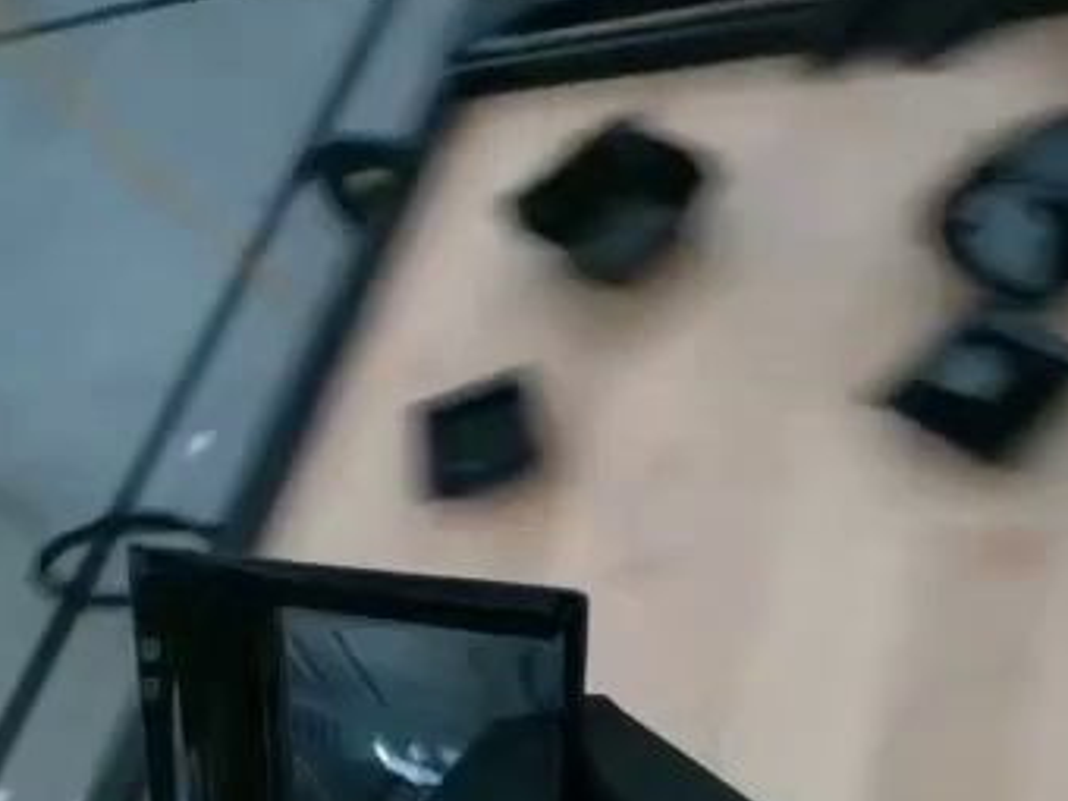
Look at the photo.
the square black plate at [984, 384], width Something like 58 mm.
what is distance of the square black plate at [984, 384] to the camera Its depth is about 396 mm.
